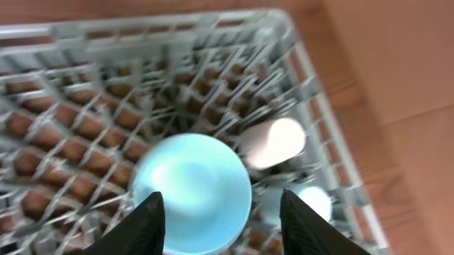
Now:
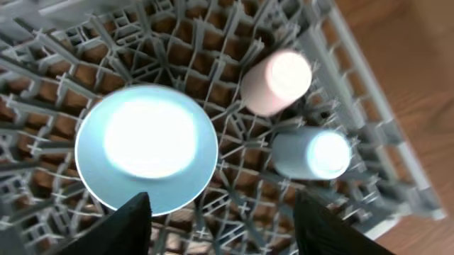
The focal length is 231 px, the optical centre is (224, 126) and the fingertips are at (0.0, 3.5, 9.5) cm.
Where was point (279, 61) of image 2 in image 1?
[279, 125]
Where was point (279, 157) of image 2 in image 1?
[267, 207]
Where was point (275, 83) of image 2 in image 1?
[272, 143]
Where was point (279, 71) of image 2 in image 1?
[277, 134]
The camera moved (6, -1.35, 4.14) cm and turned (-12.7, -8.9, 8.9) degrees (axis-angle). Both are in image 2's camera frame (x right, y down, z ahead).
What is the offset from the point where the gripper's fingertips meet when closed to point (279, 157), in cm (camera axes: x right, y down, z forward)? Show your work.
In image 1: (267, 207)
Lens distortion: small
Without the rotation = (267, 207) rotated by (12.7, 8.9, -8.9) degrees = (311, 145)
Parallax in x = 311 - 279 = 32 px
Pixels from centre = 311 - 224 = 87 px
Depth = (focal length · move right - pixels from centre · move ahead) / parallax = (231 · 6 - 87 · 4.14) / 32 = (1386 - 360.18) / 32 = 1025.82 / 32 = 32.1 cm
Right of the camera = (x - centre x) · depth / focal length = (279 - 224) · 32.1 / 231 = 7.6 cm
Down from the camera = (y - centre y) · depth / focal length = (157 - 126) · 32.1 / 231 = 4.3 cm
Offset = (right, down, depth) - fingertips = (7.6, 4.3, 32.1) - (0.0, 3.5, 9.5) = (7.6, 0.8, 22.6) cm
Would closing now pinch that exact spot? no
